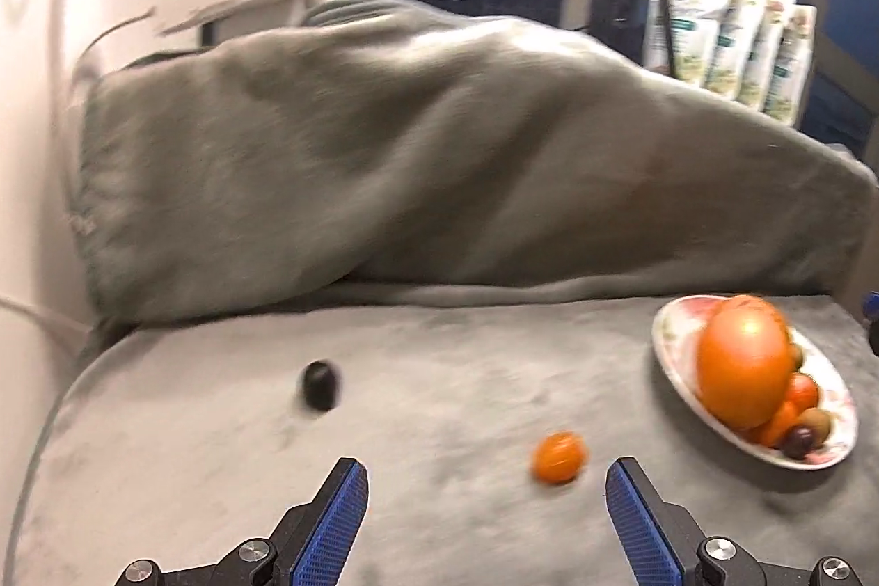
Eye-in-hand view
Give me the width of the small loose orange fruit, please. Roughly is fine.
0.03 metres or so.
What's the camera's distance to the heaped grey blanket? Roughly is fine.
The depth is 0.25 metres.
Tell me how far into the scene the dark plum sits, measured from the camera. Roughly is fine.
0.22 metres.
What's the z-distance of the small loose orange fruit from the camera? Roughly is fine.
It's roughly 0.21 metres from the lens.
